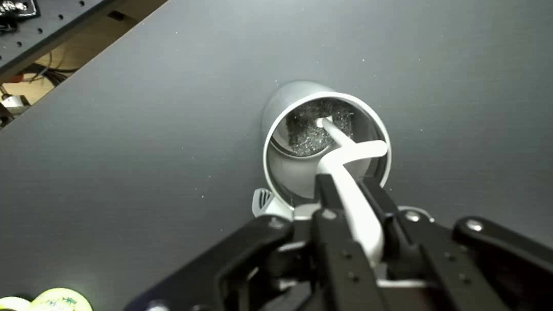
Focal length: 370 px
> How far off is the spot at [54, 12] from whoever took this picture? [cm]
Around 44.2 centimeters
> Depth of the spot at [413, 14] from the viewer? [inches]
Around 17.6 inches
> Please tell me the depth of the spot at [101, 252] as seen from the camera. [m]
Around 0.507 meters
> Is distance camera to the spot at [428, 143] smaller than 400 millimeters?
No
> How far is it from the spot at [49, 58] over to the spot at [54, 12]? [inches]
Around 33.7 inches
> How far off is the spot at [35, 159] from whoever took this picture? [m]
Around 0.479 meters
